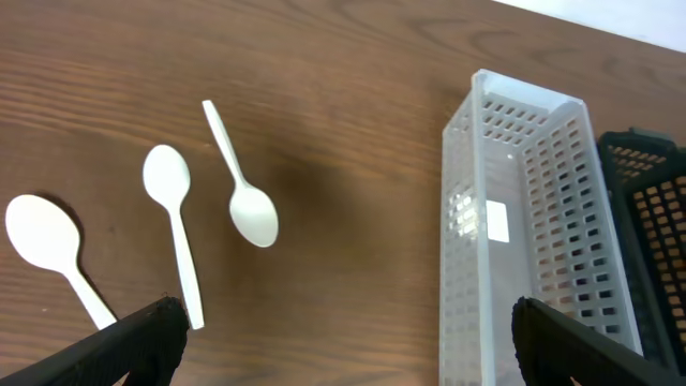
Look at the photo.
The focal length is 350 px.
In this image, how far are the gripper's fingertips from the white container at pixel x=530, y=237? Roughly is fine.
Estimated at 0.35 m.
In this image, how far are the gripper's fingertips from the basket at pixel x=644, y=161? Roughly is fine.
Estimated at 0.45 m.
In this image, how far are the gripper's fingertips from the white spoon at pixel x=165, y=167? Roughly is fine.
Estimated at 0.28 m.
